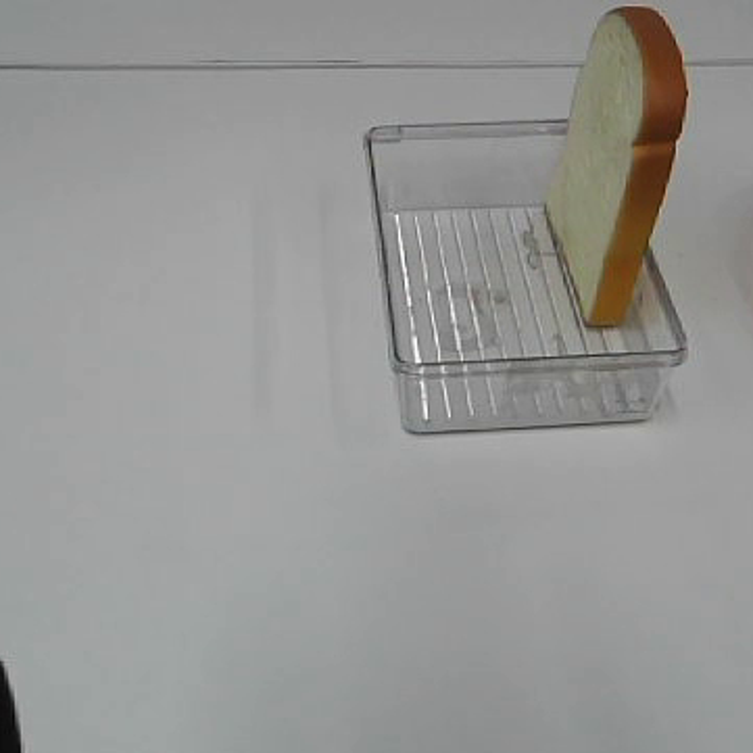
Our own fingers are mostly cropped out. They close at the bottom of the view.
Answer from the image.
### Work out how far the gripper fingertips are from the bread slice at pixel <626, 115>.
40.0 centimeters.

